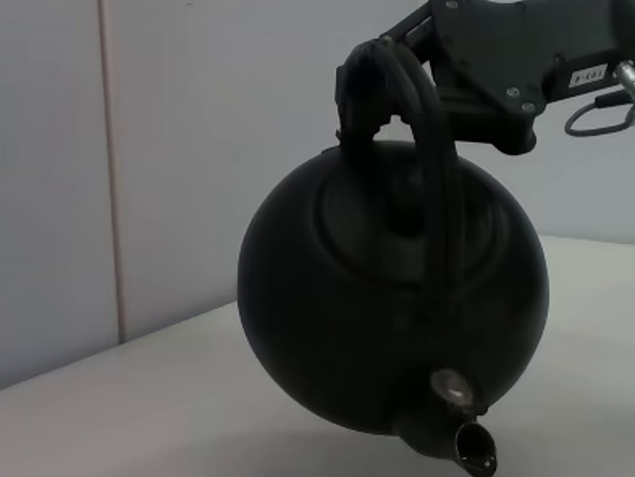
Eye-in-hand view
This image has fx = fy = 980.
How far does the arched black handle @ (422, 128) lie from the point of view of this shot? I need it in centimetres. 33.0cm
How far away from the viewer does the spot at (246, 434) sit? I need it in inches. 18.9in
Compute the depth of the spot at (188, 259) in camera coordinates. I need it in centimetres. 67.1cm
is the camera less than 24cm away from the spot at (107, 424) No
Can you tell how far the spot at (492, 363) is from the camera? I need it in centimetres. 35.5cm
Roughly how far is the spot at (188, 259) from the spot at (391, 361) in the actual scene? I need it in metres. 0.344m
